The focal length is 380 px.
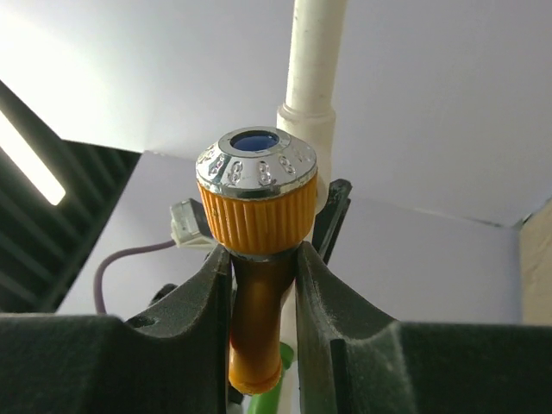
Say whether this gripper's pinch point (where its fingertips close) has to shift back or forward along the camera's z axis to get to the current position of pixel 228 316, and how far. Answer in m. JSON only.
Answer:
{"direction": "back", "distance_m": 0.040}

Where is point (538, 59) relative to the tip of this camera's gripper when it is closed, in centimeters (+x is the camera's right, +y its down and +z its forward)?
(36.5, -22.1, 36.9)

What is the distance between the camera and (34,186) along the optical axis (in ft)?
6.802

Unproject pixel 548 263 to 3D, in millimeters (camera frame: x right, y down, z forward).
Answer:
(460, 96, 634)

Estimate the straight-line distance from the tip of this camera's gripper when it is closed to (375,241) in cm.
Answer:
71.3

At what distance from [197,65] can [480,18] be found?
45.7cm

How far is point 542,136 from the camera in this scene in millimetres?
614

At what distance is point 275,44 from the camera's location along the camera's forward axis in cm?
60.8

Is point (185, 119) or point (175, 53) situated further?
point (185, 119)

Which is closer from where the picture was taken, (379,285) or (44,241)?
(379,285)

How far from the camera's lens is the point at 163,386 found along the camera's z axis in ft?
0.173

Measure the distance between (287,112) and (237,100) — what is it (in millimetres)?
565

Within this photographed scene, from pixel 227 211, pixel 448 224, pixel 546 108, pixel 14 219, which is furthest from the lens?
pixel 14 219

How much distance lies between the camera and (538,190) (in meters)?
0.709

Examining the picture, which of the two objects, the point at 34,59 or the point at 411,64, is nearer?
the point at 411,64

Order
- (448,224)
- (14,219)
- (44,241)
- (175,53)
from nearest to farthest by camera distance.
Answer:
(175,53)
(448,224)
(14,219)
(44,241)

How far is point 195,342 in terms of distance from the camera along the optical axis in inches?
2.49

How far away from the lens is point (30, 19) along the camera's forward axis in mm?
697

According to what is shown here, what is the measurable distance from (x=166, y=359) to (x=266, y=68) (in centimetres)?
66.1

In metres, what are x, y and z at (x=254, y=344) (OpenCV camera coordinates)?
(-0.008, 0.049, 0.131)

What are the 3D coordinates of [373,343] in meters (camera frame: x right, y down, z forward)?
(0.011, 0.016, 0.044)

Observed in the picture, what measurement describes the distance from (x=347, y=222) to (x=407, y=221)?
0.136 meters

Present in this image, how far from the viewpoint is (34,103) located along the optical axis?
94.5cm

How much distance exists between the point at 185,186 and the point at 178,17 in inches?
16.42

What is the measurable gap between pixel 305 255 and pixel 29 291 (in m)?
2.611

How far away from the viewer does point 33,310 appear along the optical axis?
225.3cm

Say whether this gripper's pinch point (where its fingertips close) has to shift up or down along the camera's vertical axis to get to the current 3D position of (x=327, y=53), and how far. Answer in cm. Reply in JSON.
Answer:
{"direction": "up", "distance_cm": 9.5}
